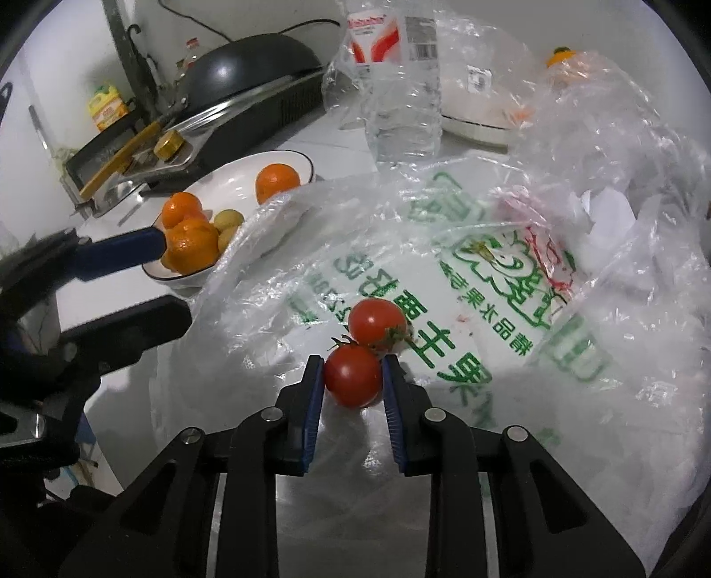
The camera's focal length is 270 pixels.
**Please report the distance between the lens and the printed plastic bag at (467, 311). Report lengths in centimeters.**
I'd estimate 14.2cm.

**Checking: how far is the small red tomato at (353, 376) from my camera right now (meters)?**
Approximately 0.110m.

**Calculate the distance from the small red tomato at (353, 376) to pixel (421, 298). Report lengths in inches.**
Somewhere around 2.6in.

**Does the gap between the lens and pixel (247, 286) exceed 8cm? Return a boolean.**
True

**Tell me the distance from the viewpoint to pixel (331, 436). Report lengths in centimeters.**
About 11.5cm from the camera.

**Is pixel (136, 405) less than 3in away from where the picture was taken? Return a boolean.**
False

